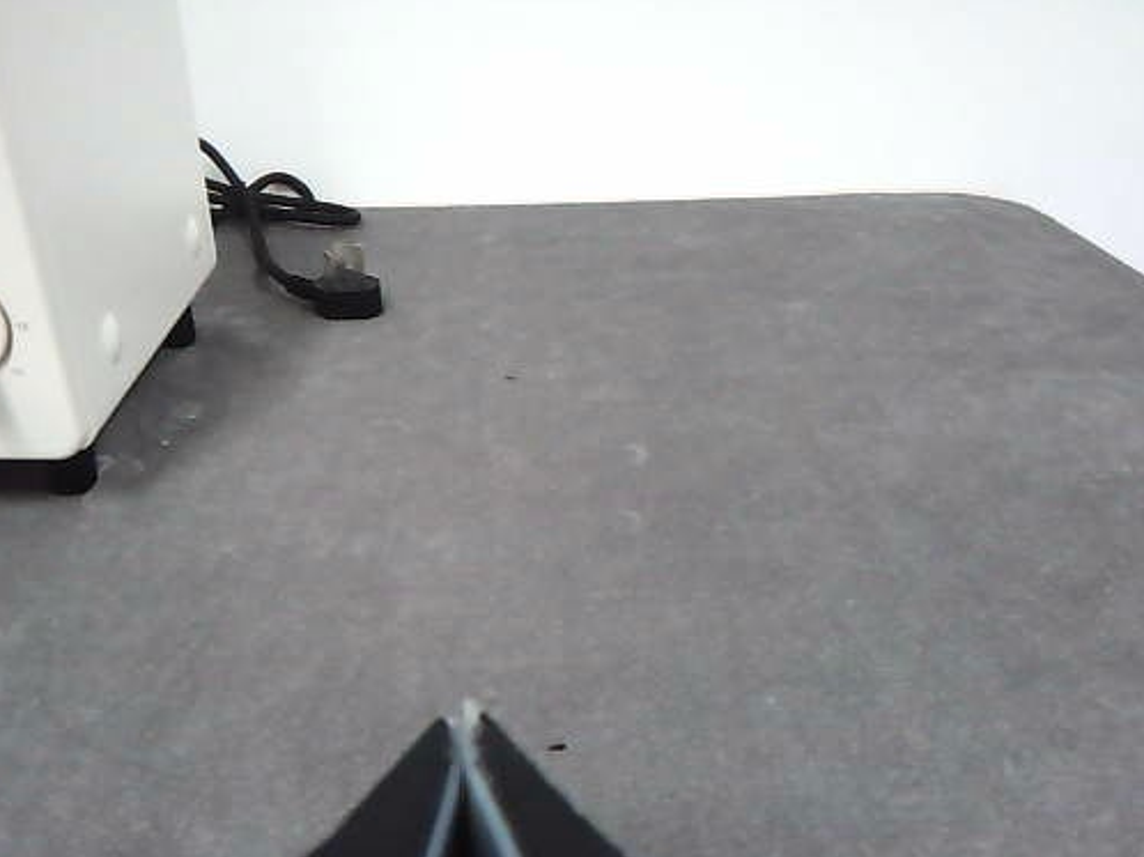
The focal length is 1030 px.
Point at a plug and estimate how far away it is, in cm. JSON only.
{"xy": [348, 292], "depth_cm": 55.2}
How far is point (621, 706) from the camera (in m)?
0.304
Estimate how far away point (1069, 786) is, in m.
0.277
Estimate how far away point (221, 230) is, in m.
0.676
